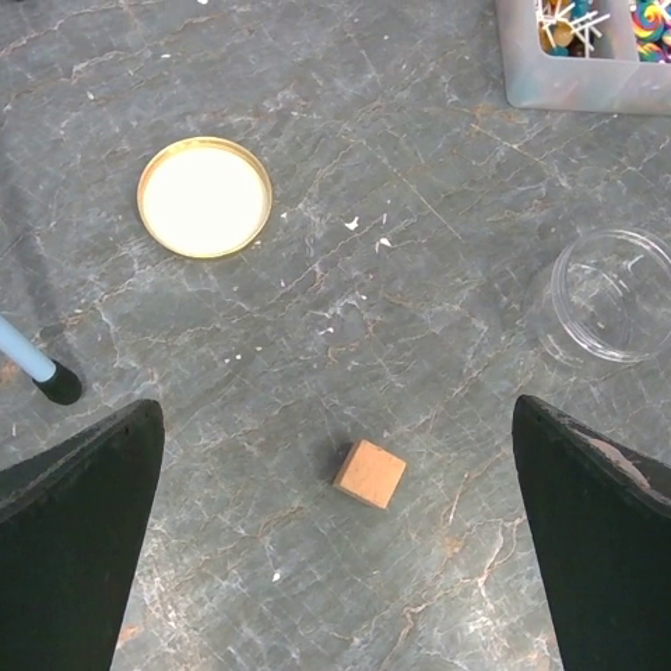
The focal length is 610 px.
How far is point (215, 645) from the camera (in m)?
0.337
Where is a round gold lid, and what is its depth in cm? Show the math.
Position in the image: (204, 188)
Edge pixels: (137, 197), (271, 197)
Size in pixels = 271 − 137 = 134 px
Physical size ≈ 8.7 cm
Distance = focal length × physical size ÷ size in pixels = 610 × 8.7 ÷ 134 = 39.6 cm
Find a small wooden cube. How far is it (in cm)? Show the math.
Position in the image: (372, 469)
Edge pixels: (345, 461), (396, 487)
Size in pixels = √((396 − 345)² + (487 − 461)²) = 57 px
Physical size ≈ 3.3 cm
Distance = focal length × physical size ÷ size in pixels = 610 × 3.3 ÷ 57 = 35.3 cm
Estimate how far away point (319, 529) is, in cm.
36.0
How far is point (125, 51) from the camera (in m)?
0.420
